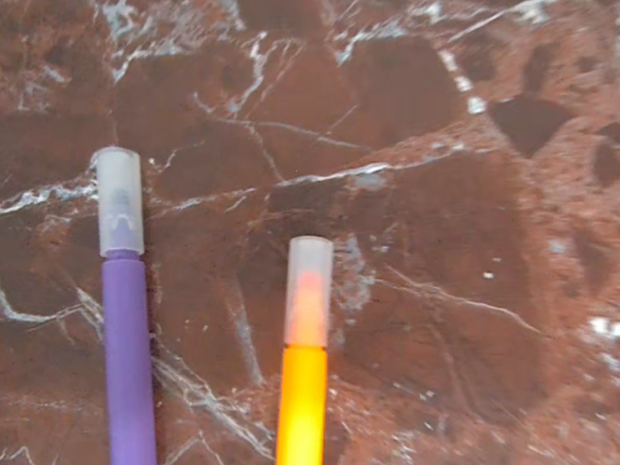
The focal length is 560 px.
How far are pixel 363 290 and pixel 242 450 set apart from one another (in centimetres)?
6.9

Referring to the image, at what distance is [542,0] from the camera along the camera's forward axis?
228 millimetres

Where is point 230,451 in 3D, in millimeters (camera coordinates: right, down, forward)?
(-28, 73, 194)

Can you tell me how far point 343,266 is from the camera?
207 mm

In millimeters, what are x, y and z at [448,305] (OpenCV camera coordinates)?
(51, 25, 203)

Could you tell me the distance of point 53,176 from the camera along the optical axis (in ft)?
0.72

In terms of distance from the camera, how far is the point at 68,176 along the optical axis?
21.8cm

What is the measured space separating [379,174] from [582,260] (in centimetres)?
8.0

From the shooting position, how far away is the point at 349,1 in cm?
23.0

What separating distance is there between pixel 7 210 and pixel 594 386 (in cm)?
22.5

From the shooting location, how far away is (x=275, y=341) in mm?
202

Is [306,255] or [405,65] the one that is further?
[405,65]

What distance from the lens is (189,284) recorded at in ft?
0.68

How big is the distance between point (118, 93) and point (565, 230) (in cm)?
17.8

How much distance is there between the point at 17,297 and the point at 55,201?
0.120 feet

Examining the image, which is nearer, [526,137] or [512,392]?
[512,392]

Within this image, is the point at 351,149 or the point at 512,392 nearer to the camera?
the point at 512,392

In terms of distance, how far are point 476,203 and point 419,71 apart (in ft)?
0.18

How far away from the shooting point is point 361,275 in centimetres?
20.6

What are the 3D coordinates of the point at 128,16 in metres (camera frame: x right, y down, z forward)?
(-0.073, -0.081, 0.233)

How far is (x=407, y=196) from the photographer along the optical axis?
212 mm
